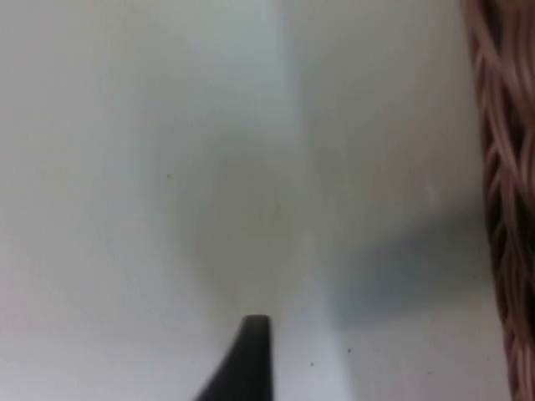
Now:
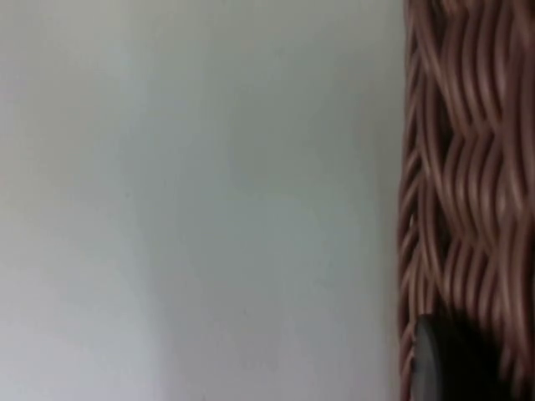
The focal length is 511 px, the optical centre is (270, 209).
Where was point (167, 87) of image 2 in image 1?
[229, 14]
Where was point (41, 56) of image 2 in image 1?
out of view
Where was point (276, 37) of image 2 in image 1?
out of view
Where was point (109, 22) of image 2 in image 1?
out of view
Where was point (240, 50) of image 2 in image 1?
out of view
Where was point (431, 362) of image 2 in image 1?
on the gripper
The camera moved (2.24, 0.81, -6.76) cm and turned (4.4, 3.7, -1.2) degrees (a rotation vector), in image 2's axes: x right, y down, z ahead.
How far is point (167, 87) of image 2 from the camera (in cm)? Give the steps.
Match in image 1: (229, 14)
Lens distortion: small
Corrected for the turn = (229, 14) rotated by (-4.4, -3.7, 1.2) degrees = (201, 55)
Disparity in x = 201 - 167 = 34 px
Pixels from centre = 201 - 270 = -69 px
Depth = (focal length · move right - pixels from centre · move ahead) / disparity = (511 · 2.24 - (-69) · (-6.76)) / 34 = (1144.64 - 466.44) / 34 = 678.2 / 34 = 19.9 cm
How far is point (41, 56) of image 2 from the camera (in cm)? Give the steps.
Match in image 1: out of view, so can't triangulate
Depth ≈ 19.1 cm
